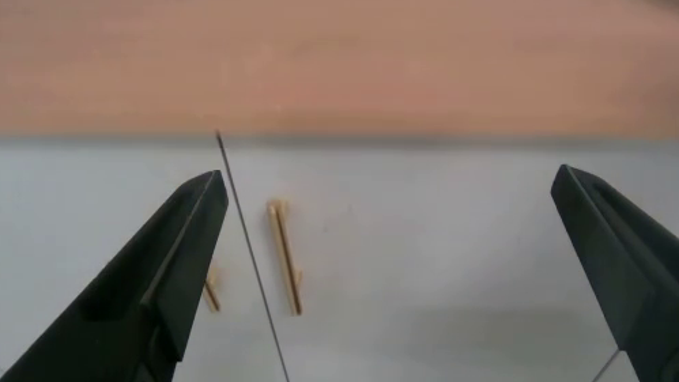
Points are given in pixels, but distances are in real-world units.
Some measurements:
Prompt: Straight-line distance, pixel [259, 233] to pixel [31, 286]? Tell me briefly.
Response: The distance is about 261 mm.

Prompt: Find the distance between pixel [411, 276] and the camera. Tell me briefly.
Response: About 417 mm.

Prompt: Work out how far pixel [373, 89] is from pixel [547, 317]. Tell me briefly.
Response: About 334 mm.

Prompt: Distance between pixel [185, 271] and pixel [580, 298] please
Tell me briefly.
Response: My estimate is 448 mm.

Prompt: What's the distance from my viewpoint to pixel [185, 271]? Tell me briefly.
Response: Around 101 mm.

